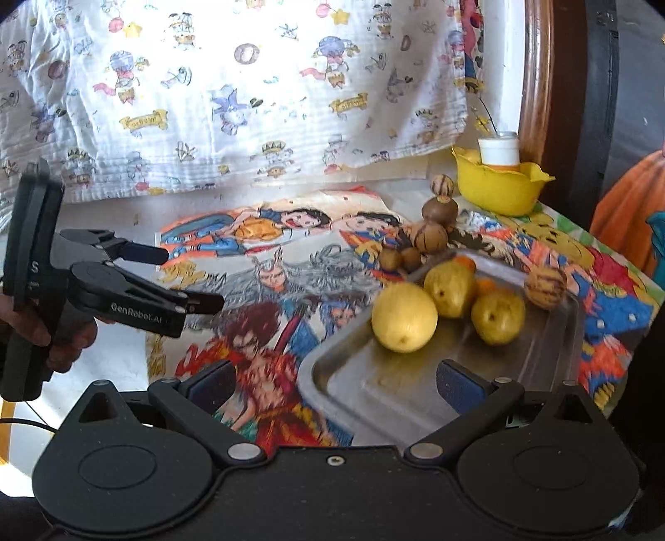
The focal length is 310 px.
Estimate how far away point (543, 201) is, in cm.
63.4
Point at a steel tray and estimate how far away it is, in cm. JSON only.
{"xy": [379, 393], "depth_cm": 22.7}
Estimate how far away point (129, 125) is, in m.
0.315
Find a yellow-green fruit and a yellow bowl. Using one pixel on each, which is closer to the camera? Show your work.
Yellow-green fruit: pixel (405, 318), depth ≈ 23.8 cm
Yellow bowl: pixel (502, 192), depth ≈ 48.9 cm
Depths: 23.8 < 48.9
Closer: yellow-green fruit
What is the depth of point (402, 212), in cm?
52.8
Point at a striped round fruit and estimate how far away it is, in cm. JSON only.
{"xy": [545, 282], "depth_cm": 28.1}
